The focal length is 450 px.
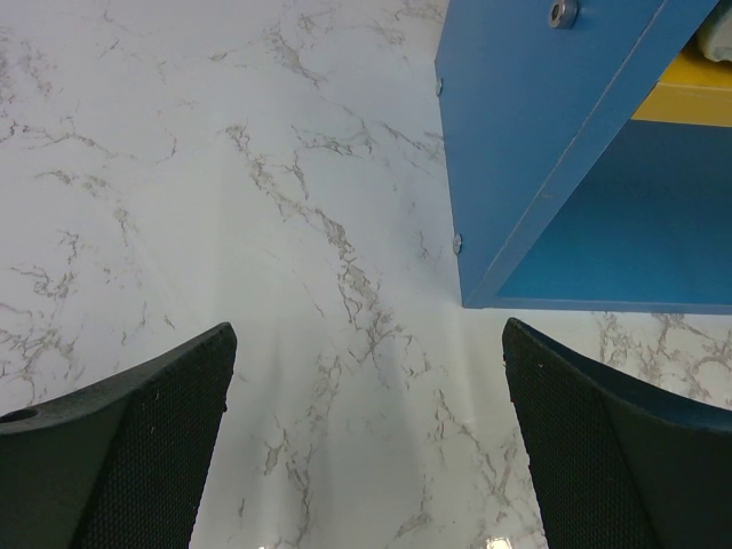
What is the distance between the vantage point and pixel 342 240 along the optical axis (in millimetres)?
251

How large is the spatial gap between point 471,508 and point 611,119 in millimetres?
161

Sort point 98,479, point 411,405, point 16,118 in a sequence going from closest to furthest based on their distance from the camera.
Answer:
1. point 98,479
2. point 411,405
3. point 16,118

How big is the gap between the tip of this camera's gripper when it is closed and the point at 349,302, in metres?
0.085

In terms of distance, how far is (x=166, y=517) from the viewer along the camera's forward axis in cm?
10.2

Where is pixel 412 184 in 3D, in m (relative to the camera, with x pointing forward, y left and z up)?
(0.274, -0.024, 0.056)

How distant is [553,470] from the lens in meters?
0.111

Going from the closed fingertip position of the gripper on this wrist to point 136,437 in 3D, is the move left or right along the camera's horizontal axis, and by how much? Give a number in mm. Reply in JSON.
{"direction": "left", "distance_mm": 46}

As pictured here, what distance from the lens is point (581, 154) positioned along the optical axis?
0.136 m

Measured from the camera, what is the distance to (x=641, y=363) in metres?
0.231

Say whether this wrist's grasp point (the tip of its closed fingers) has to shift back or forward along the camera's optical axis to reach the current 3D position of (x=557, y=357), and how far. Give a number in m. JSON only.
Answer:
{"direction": "back", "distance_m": 0.040}

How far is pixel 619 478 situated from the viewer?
8.1cm

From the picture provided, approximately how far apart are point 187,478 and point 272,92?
0.850 ft

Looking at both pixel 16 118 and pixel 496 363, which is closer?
pixel 496 363

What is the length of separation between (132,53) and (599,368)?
1.140 ft

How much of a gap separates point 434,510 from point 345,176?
0.610ft

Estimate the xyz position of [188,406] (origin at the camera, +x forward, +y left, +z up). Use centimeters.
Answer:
(11.3, 4.7, -3.3)

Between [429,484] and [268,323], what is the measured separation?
10.7 cm

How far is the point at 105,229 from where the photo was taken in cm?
24.1

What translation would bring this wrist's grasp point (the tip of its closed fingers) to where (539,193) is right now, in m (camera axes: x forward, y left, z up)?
(0.005, -0.059, 0.047)

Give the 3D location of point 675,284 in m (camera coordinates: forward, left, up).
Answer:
(0.245, -0.167, -0.004)

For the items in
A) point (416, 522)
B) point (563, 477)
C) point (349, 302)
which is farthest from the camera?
point (349, 302)

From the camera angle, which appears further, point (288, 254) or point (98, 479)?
point (288, 254)

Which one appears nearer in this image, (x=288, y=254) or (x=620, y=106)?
(x=620, y=106)

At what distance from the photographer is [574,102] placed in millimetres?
132

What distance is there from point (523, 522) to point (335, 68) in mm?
300

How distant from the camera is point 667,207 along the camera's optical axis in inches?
10.64
